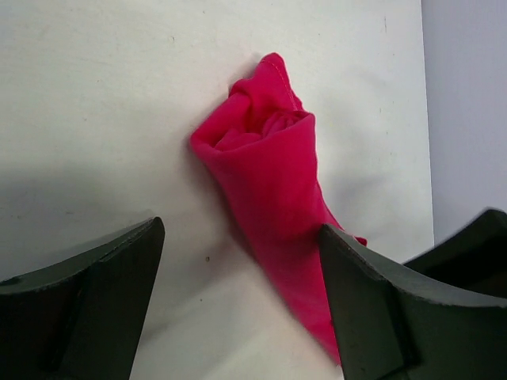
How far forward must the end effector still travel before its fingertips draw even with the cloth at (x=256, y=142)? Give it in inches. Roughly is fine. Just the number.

1

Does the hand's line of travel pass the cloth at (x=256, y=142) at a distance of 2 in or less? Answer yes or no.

Yes

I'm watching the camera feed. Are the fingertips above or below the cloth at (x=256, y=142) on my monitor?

Below

